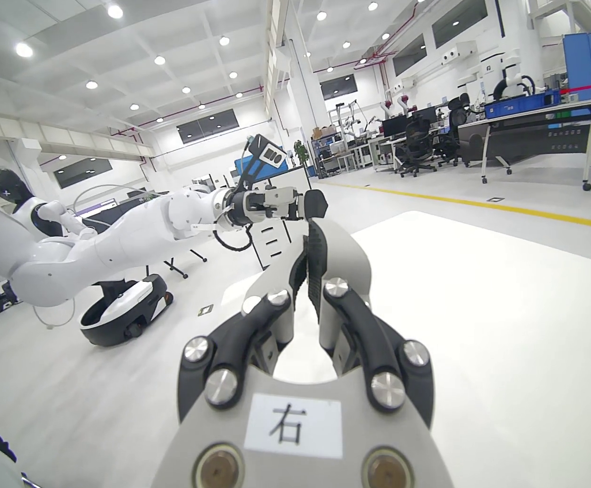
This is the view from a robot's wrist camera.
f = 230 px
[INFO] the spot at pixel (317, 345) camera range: 33.5 centimeters.
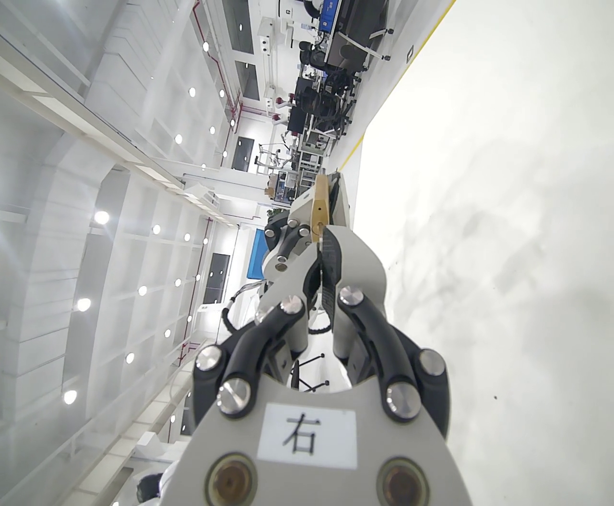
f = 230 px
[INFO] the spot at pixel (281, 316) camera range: 8.0 centimeters.
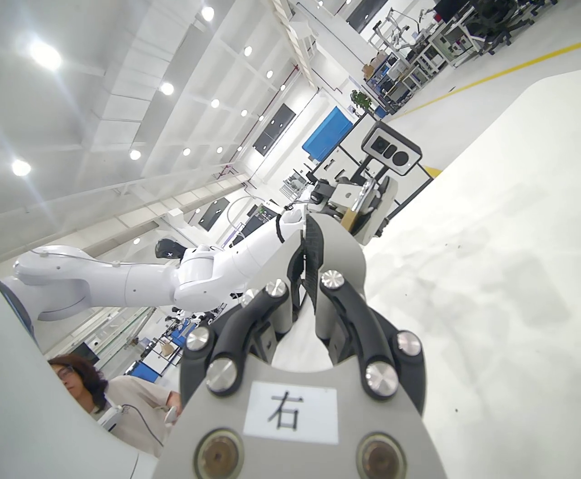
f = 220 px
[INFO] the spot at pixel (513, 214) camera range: 25.4 centimeters.
